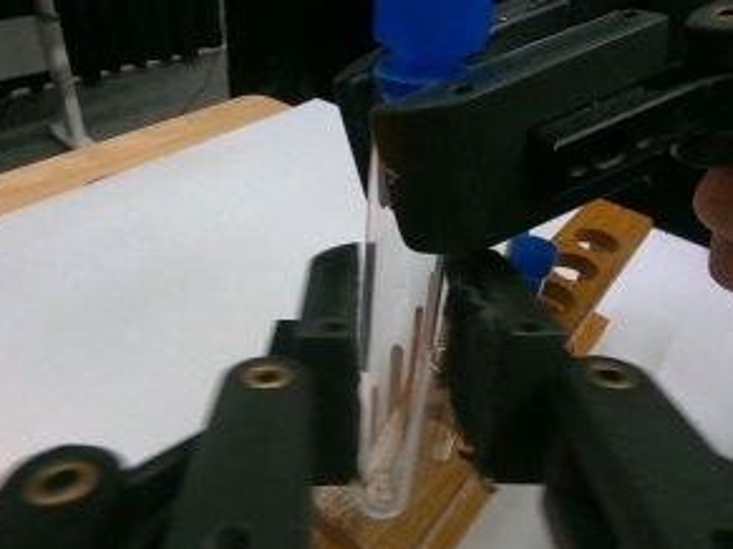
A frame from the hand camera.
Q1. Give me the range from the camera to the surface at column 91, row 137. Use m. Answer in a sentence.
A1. Looking through the camera, the surface at column 91, row 137 is about 1.752 metres away.

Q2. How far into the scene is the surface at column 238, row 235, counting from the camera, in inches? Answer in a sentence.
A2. The surface at column 238, row 235 lies at roughly 15.4 inches from the camera.

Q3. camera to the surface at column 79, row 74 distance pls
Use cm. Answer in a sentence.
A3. The surface at column 79, row 74 lies at roughly 203.7 centimetres from the camera.

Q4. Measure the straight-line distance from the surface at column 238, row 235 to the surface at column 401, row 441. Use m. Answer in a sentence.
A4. A string stretched from the surface at column 238, row 235 to the surface at column 401, row 441 would measure 0.316 metres.

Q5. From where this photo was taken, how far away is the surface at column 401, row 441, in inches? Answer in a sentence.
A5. In camera coordinates, the surface at column 401, row 441 has a depth of 3.8 inches.

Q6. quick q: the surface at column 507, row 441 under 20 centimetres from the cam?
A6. yes

